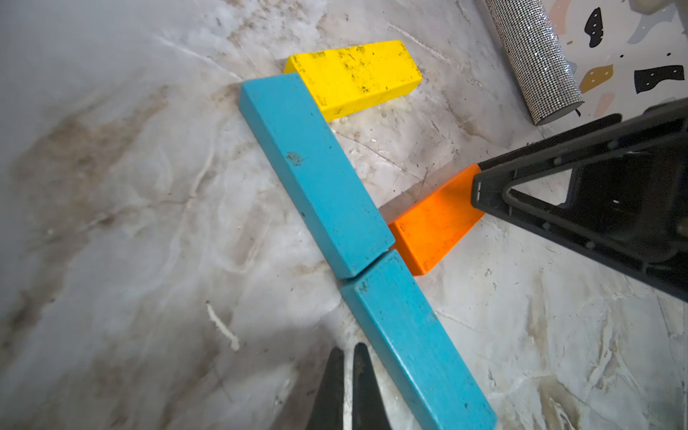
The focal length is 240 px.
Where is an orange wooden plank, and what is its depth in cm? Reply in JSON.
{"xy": [431, 227], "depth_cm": 12.2}
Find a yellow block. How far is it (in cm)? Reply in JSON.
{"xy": [352, 78], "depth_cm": 12.4}
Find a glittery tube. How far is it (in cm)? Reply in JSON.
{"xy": [550, 90], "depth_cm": 23.4}
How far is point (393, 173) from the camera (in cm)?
14.1
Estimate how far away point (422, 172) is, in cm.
15.3
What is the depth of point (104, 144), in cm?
8.2
